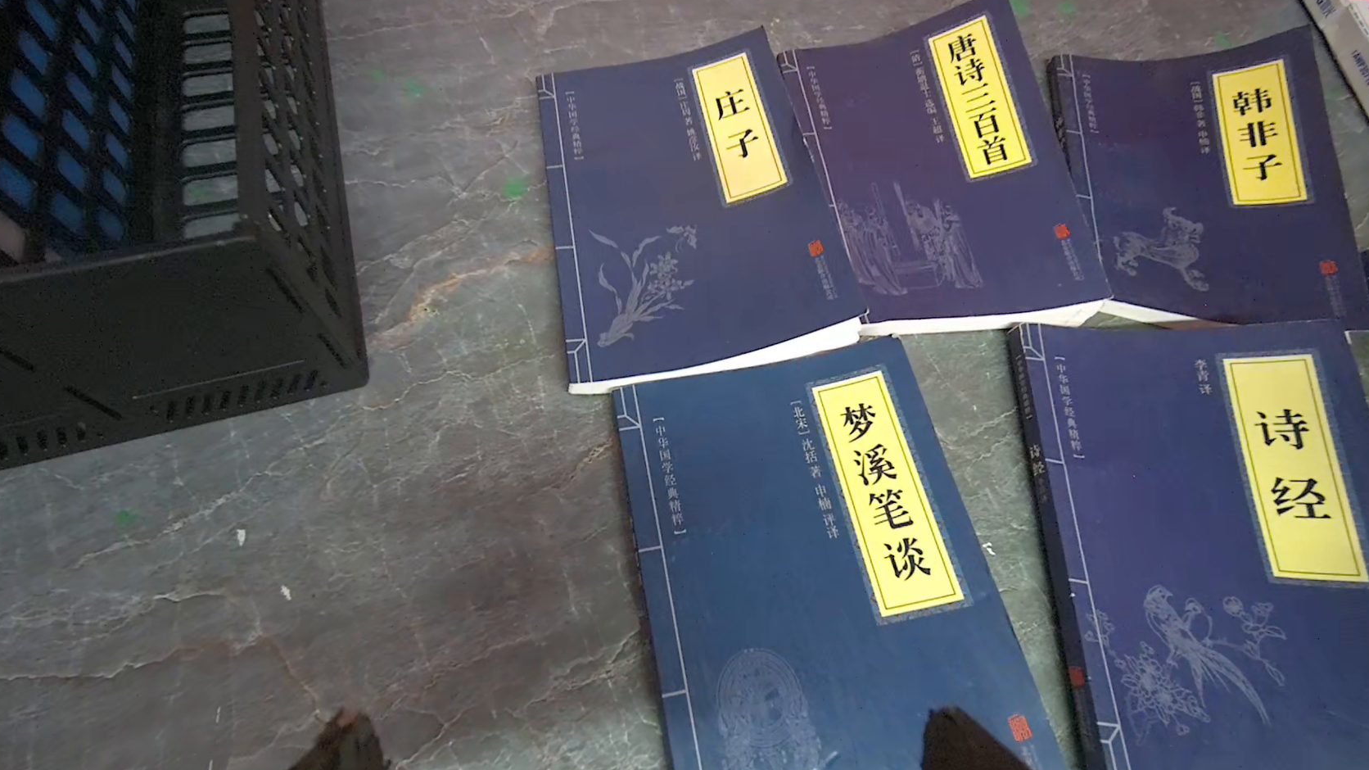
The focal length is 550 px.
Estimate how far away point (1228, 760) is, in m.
0.204
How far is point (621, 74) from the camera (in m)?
0.305
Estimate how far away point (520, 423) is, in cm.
24.2
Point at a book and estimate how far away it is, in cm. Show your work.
Location: (792, 577)
Opposite edges: (657, 665), (1002, 601)
Apparent size = sqrt((1002 - 657)^2 + (665 - 601)^2) = 351 px
Physical size: about 12.9 cm
Distance from the camera = focal length * physical size / apparent size = 550 * 12.9 / 351 = 20.2 cm
